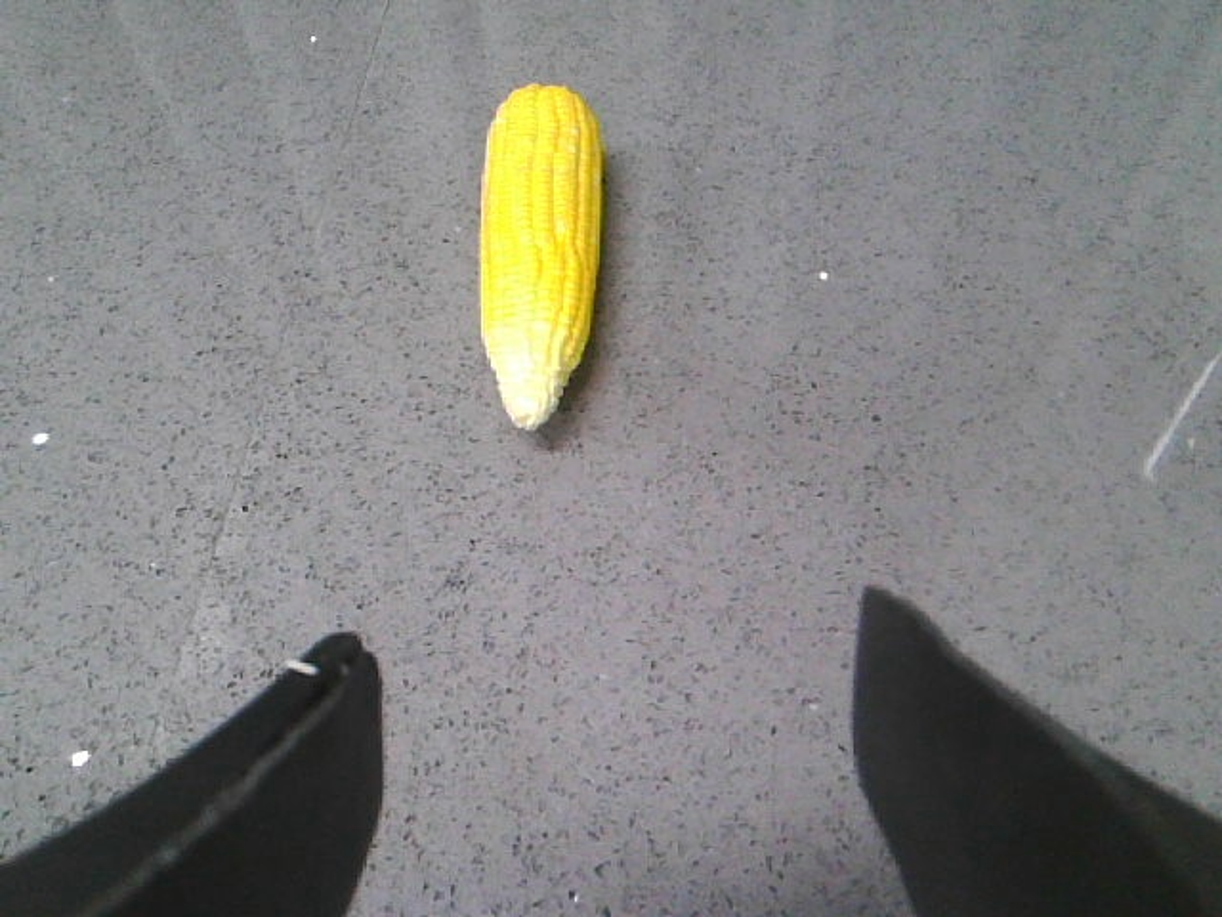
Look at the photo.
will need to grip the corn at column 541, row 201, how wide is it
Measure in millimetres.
46
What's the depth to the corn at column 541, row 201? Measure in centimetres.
37.1
